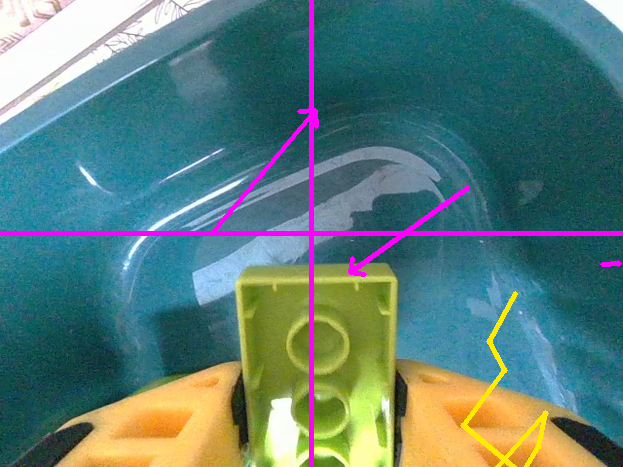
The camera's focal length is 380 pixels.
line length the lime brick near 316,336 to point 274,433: 1.0 inches
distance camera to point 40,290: 4.2 inches
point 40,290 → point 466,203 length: 5.0 inches
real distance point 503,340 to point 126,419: 4.1 inches
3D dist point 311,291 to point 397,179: 2.2 inches
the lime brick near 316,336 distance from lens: 3.3 inches
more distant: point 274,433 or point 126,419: point 274,433
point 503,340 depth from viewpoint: 4.6 inches
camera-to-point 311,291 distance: 3.2 inches
